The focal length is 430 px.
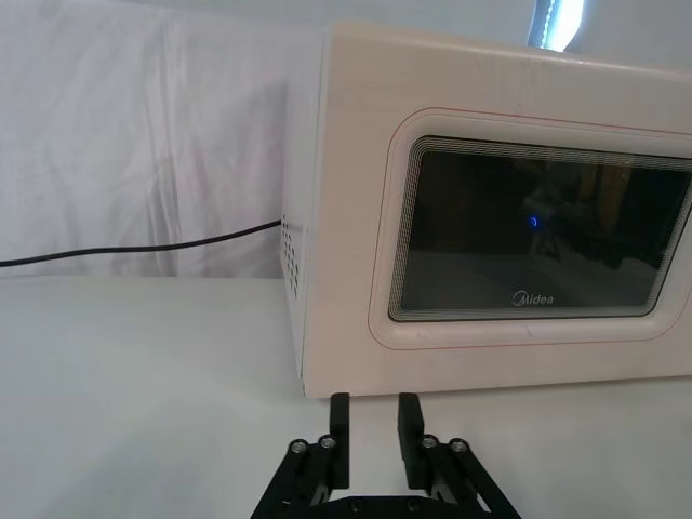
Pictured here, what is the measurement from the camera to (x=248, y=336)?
0.40m

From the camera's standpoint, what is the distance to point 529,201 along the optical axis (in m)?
0.28

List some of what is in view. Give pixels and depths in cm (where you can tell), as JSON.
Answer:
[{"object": "microwave door", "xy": [541, 249], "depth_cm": 30.1}, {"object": "black power cable", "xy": [141, 249]}]

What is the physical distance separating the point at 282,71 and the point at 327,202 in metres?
0.35

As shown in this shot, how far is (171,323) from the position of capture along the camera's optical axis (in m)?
0.41

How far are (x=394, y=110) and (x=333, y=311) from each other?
0.415 feet

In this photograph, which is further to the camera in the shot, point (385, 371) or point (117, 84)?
point (117, 84)

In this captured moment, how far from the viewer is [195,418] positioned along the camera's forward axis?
29.8 cm

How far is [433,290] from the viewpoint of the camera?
0.29 m

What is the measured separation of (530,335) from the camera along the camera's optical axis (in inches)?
12.59

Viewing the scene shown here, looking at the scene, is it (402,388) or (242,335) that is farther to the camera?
(242,335)

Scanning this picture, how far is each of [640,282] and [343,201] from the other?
0.827 ft

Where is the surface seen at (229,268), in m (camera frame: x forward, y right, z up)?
(0.590, -0.164, -0.012)

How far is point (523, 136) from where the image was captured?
0.26 metres

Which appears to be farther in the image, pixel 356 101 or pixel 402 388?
pixel 402 388

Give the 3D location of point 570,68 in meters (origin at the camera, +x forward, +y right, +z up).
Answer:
(0.247, 0.128, 0.111)

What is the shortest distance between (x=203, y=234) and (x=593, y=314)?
0.46 m

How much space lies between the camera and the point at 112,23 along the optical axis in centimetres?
47.3
